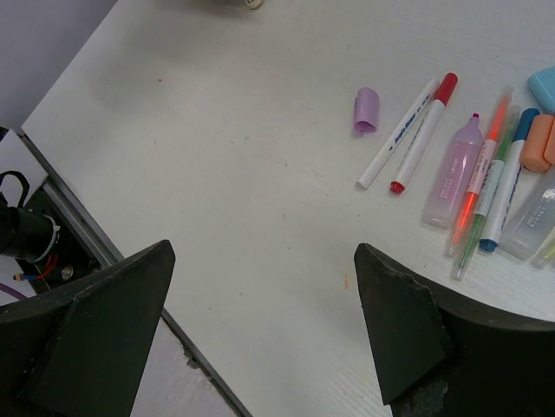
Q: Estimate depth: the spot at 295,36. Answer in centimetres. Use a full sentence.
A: The spot at 295,36 has a depth from the camera of 41.2cm.
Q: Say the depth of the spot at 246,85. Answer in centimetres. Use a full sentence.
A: The spot at 246,85 appears at a camera distance of 41.9cm.
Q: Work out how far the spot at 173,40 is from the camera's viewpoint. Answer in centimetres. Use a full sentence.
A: The image puts the spot at 173,40 at a depth of 51.0cm.
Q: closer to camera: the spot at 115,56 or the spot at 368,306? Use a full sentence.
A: When the spot at 115,56 and the spot at 368,306 are compared by distance to the camera, the closer is the spot at 368,306.
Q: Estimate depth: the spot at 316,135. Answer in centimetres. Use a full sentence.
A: The scene depth at the spot at 316,135 is 35.5cm.
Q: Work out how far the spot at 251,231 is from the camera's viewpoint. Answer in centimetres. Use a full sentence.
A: The range from the camera to the spot at 251,231 is 35.1cm.
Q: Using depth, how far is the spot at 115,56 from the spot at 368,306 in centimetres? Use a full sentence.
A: Going straight from the spot at 115,56 to the spot at 368,306 covers 60.6cm.
